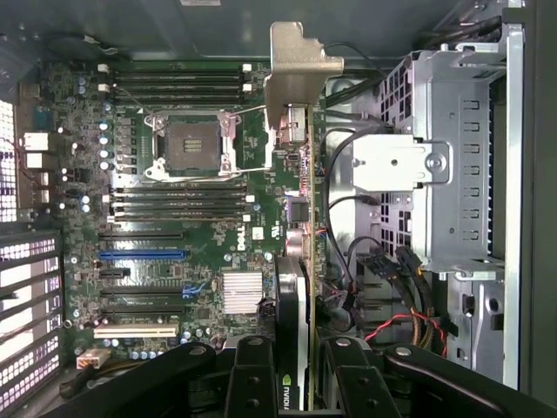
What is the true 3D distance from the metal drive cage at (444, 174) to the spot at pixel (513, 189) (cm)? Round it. 7
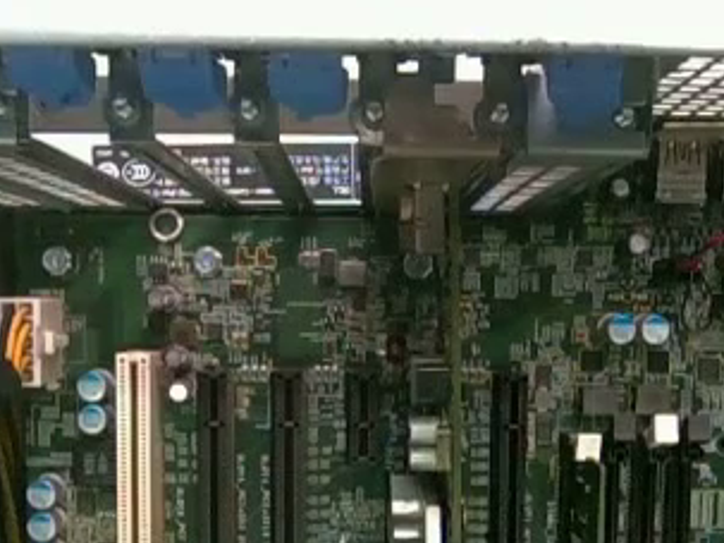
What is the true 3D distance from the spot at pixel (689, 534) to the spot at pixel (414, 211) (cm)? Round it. 13
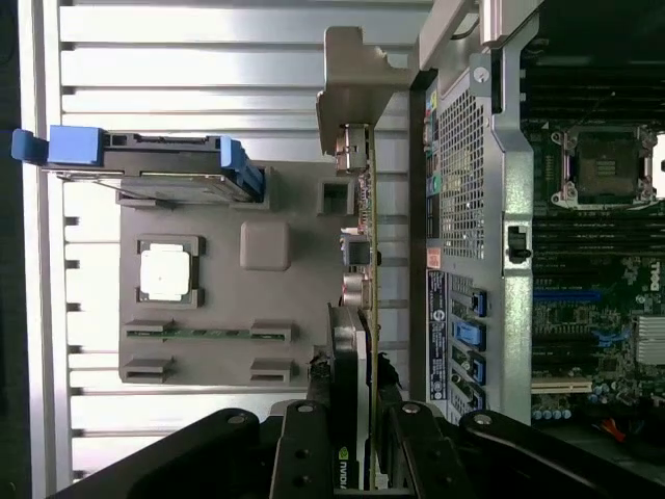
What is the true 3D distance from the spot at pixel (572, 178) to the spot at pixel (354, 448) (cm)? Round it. 34
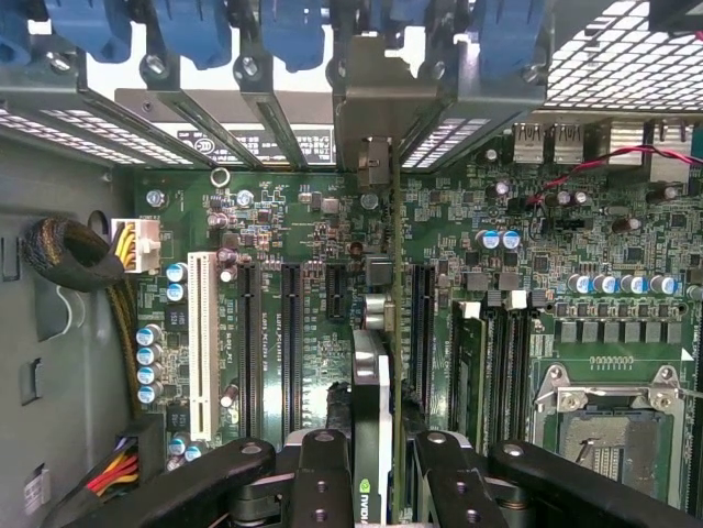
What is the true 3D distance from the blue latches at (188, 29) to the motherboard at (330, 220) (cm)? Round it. 13
